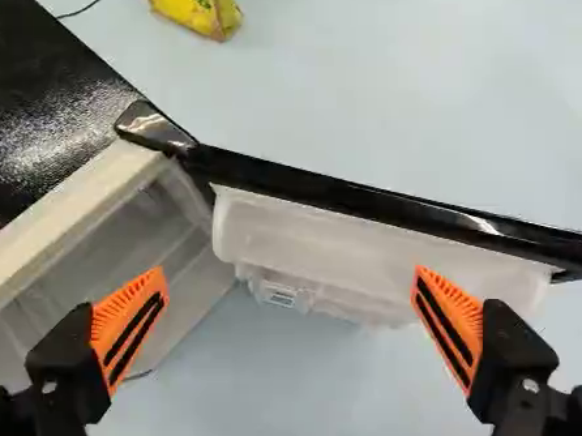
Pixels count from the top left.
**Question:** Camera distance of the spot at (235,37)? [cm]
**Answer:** About 145.0 cm

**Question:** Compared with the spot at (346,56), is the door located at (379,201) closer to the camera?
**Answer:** Yes

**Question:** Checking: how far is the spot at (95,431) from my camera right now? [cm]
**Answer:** About 90.6 cm

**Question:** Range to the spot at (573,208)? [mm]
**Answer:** About 1189 mm

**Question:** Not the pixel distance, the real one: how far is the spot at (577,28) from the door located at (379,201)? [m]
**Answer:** About 2.018 m

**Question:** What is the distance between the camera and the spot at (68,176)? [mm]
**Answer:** About 325 mm

